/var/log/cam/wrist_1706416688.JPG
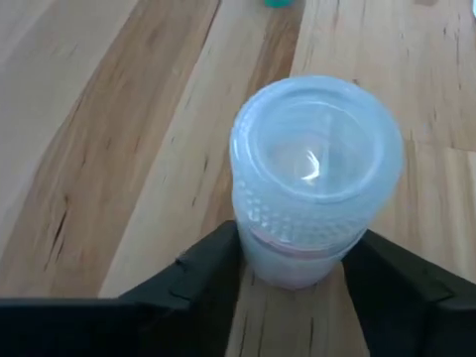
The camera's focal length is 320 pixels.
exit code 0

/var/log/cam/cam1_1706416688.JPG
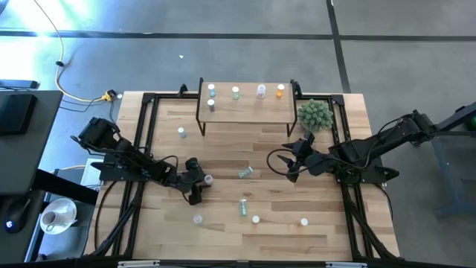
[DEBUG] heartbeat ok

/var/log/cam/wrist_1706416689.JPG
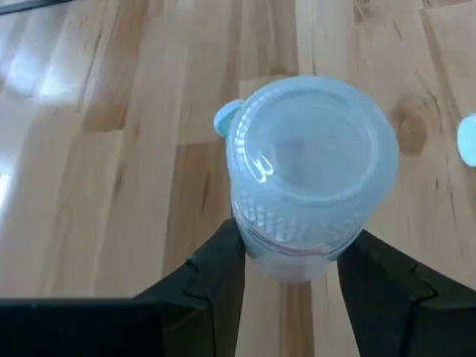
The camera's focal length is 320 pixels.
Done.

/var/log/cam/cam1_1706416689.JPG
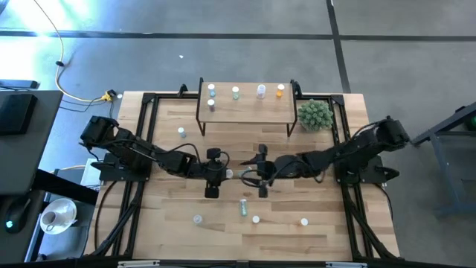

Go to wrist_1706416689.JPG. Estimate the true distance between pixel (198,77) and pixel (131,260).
14.2 centimetres

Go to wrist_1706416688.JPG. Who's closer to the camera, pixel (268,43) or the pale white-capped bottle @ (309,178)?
The pale white-capped bottle @ (309,178)

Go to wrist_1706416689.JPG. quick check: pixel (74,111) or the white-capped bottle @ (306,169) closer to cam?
The white-capped bottle @ (306,169)

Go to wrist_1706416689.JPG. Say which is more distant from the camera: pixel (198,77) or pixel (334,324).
Pixel (198,77)

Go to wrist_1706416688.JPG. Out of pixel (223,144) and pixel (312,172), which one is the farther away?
Pixel (223,144)

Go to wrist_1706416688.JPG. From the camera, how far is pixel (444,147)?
12.6 centimetres

